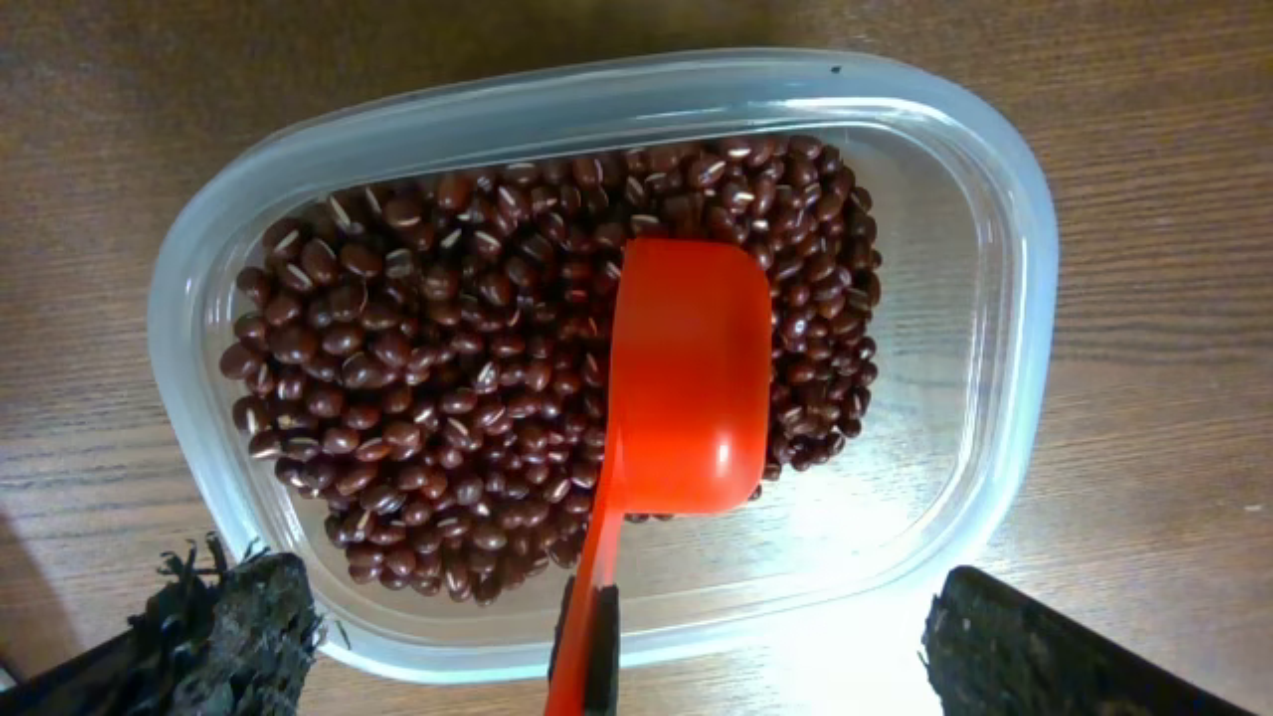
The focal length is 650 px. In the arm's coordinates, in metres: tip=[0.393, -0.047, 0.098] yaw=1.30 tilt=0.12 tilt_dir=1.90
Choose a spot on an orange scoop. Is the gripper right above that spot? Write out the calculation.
Orange scoop: at (687, 368)
Where the gripper would land: (614, 476)
Gap right in the image: about 0.014 m
Gap up in the image: about 0.021 m
Image right, in the arm's axes = (cos(yaw), sin(yaw)) = (cos(1.30), sin(1.30)) = (0.267, 0.964)
Image up, in the arm's axes = (-sin(yaw), cos(yaw)) = (-0.964, 0.267)
Move = gap right * image right + gap up * image up = 0.014 * (0.267, 0.964) + 0.021 * (-0.964, 0.267) = (-0.017, 0.019) m
Target = tip + move = (0.393, -0.047) + (-0.017, 0.019) = (0.376, -0.028) m
Distance to move = sqrt((-0.017)^2 + 0.019^2) = 0.025 m
Lined up (within 0.02 m)? 0.025 >= 0.02, so no
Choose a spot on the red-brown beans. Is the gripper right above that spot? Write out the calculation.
Red-brown beans: at (420, 339)
Where the gripper would land: (614, 476)
Gap right in the image: about -0.037 m
Gap up in the image: about 0.025 m
Image right, in the arm's axes = (cos(yaw), sin(yaw)) = (cos(1.30), sin(1.30)) = (0.267, 0.964)
Image up, in the arm's axes = (-sin(yaw), cos(yaw)) = (-0.964, 0.267)
Move = gap right * image right + gap up * image up = -0.037 * (0.267, 0.964) + 0.025 * (-0.964, 0.267) = (-0.034, -0.029) m
Target = tip + move = (0.393, -0.047) + (-0.034, -0.029) = (0.359, -0.076) m
Distance to move = sqrt((-0.034)^2 + (-0.029)^2) = 0.045 m
Lined up (within 0.02 m)? 0.045 >= 0.02, so no
